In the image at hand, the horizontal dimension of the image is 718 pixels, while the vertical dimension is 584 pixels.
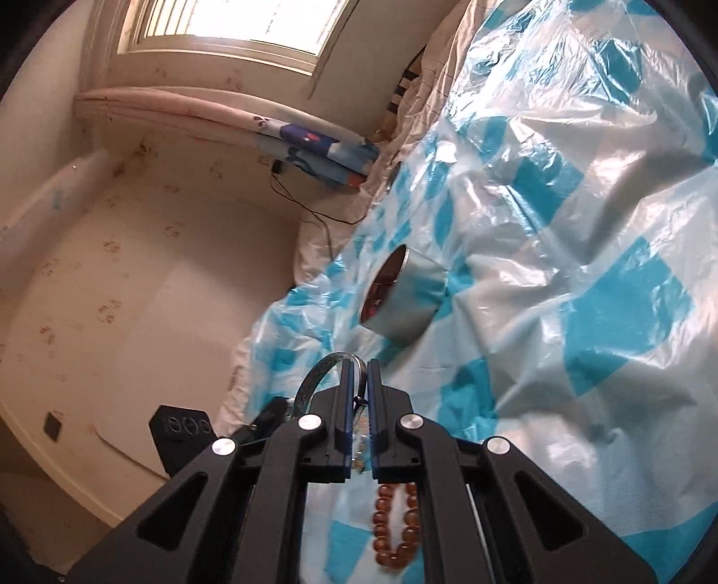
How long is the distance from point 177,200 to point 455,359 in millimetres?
1575

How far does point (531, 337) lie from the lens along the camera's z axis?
0.11m

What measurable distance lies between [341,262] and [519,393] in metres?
0.73

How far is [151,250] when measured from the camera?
3.219 ft

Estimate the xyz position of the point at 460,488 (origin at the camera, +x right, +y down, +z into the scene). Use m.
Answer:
(0.024, 0.045, 0.052)

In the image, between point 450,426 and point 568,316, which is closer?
point 568,316

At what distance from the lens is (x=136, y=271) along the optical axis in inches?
35.27

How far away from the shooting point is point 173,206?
115.8 centimetres

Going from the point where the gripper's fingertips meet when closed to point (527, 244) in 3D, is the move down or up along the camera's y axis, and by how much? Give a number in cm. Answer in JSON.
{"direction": "up", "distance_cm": 7.2}

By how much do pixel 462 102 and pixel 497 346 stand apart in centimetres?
40.6

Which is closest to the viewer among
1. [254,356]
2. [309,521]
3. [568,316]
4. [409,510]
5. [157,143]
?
[568,316]

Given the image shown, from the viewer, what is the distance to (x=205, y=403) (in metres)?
0.79

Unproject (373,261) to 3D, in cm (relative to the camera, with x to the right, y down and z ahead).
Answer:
(2.6, -8.4, 57.9)

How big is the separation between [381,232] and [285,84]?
0.89 metres

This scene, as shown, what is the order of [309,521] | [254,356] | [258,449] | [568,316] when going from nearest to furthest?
[258,449], [568,316], [309,521], [254,356]

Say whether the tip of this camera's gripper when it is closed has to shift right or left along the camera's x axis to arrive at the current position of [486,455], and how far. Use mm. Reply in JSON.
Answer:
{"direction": "right", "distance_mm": 34}

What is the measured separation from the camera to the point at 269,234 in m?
1.32

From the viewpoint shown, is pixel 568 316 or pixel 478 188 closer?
pixel 568 316

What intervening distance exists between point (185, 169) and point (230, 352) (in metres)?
1.13

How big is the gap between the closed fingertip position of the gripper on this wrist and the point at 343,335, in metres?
0.34

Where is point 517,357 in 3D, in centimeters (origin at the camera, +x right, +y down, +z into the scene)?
(7.5, 2.7, 11.5)

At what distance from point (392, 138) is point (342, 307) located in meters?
0.66

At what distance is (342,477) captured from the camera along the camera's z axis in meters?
0.07

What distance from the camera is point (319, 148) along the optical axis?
88.8 centimetres

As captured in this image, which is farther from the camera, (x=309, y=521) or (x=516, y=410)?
(x=309, y=521)

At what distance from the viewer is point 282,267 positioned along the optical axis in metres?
1.24

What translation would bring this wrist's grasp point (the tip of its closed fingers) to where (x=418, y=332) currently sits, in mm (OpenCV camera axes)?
(53, -7, 125)
